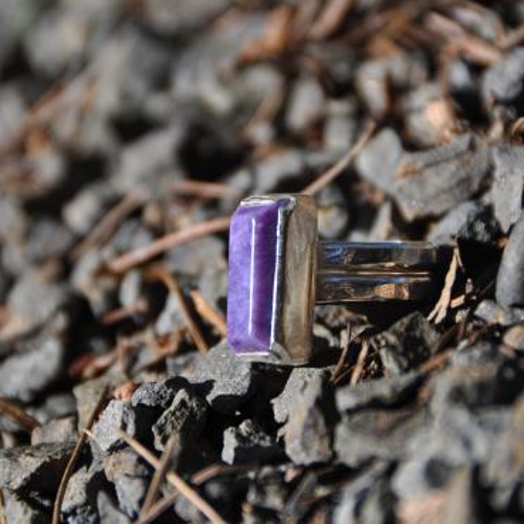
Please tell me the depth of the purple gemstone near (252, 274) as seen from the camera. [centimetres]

15.5 centimetres

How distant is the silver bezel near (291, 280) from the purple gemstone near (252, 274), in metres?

0.004 metres

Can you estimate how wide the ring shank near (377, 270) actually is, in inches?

0.3 inches

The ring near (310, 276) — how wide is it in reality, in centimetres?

1.8 centimetres

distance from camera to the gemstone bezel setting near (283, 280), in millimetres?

154 millimetres

